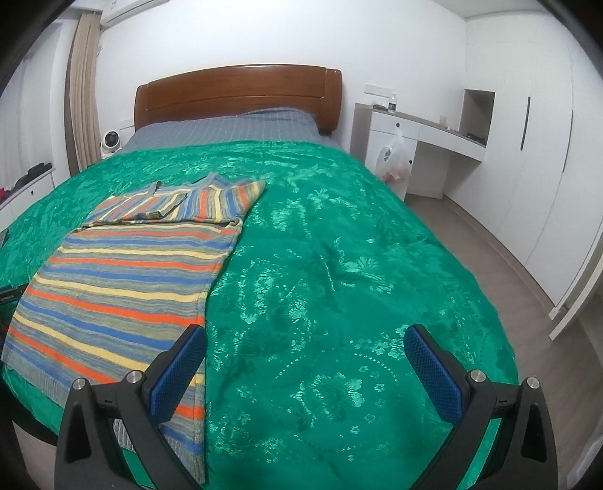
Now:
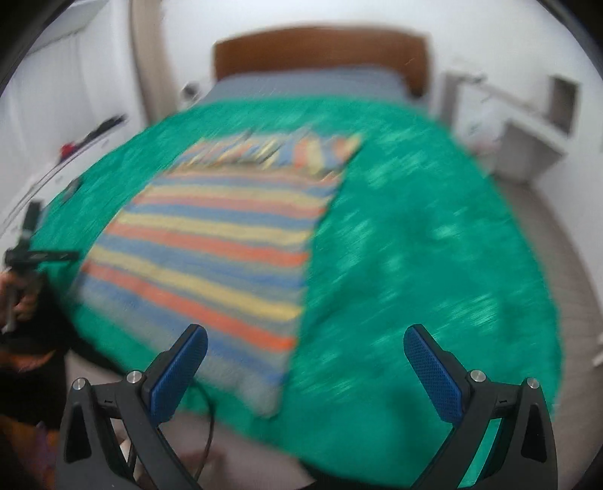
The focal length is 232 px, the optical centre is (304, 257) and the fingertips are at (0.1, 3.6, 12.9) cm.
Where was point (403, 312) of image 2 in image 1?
[318, 359]
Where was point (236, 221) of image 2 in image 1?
[140, 281]
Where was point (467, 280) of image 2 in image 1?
[385, 312]
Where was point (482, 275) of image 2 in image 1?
[402, 303]
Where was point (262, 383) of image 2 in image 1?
[185, 450]
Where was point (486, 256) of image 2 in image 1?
[404, 283]
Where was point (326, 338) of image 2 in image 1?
[237, 400]
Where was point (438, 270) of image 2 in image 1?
[351, 307]
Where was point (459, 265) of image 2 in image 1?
[375, 297]
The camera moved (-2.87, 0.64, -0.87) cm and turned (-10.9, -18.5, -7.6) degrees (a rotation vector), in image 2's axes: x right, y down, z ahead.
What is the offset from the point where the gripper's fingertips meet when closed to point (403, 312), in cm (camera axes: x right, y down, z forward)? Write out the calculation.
In image 1: (318, 359)
Lens distortion: too large to triangulate
Estimated depth ≈ 19.6 cm
Right of the camera ≈ 9.1 cm
Down from the camera ≈ 5.1 cm
Offset = (right, down, depth) - fingertips = (9.1, 5.1, 19.6) - (0.1, 3.6, 12.9) = (9.0, 1.5, 6.7) cm
If I closed now, would that point be between the fingertips? no
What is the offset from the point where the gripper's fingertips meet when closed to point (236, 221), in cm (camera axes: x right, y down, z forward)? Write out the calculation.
In image 1: (140, 281)
Lens distortion: too large to triangulate
Estimated depth ≈ 28.7 cm
Right of the camera ≈ -8.9 cm
Down from the camera ≈ -4.6 cm
Offset = (right, down, depth) - fingertips = (-8.9, -4.6, 28.7) - (0.1, 3.6, 12.9) = (-9.0, -8.2, 15.8) cm
If I closed now, would that point be between the fingertips? no
